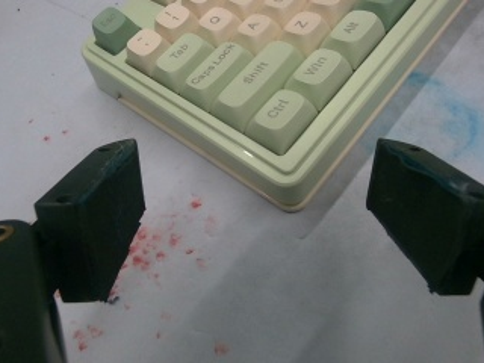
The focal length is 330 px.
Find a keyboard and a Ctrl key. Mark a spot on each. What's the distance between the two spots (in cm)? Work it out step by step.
Keyboard: at (263, 79), depth ≈ 12.6 cm
Ctrl key: at (280, 123), depth ≈ 11.5 cm
Offset in the image plane ≈ 1.9 cm
Depth offset = 12.6 − 11.5 = 1.1 cm
Straight-line distance = √(offset in the image plane² + depth offset²) = √(1.9² + 1.1²) = 2.2 cm
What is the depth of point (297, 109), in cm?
11.7
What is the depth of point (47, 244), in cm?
7.2
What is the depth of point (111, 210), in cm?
8.5
